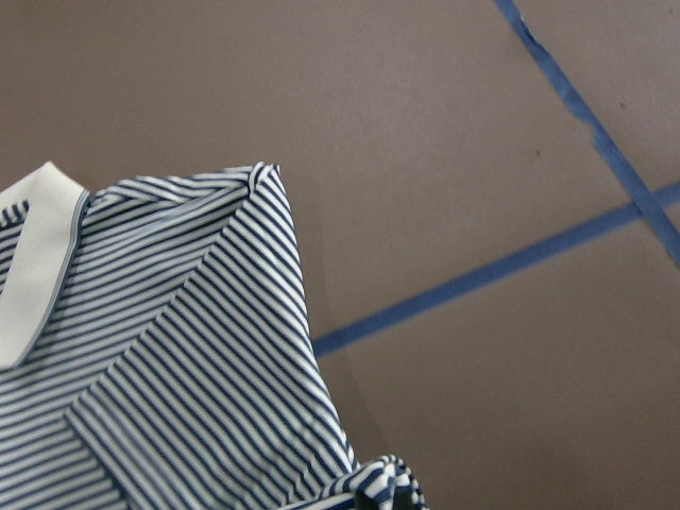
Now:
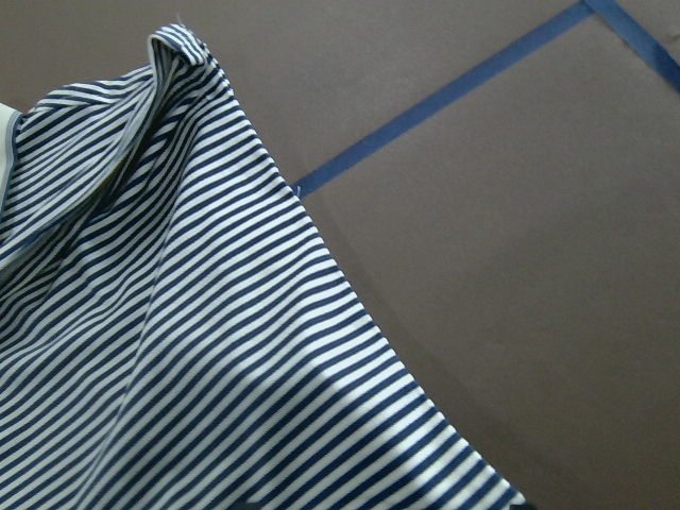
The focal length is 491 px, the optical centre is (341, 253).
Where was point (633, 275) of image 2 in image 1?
out of view
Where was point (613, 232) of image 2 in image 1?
out of view
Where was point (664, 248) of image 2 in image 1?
out of view
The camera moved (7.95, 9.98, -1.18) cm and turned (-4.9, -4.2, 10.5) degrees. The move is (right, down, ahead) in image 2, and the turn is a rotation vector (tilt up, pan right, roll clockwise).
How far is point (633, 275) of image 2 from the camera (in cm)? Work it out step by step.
In image 1: out of view, so can't triangulate
Depth by eye ~ 19.8 cm
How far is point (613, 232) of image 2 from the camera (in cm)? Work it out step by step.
In image 1: out of view, so can't triangulate
Depth by eye ~ 20.4 cm
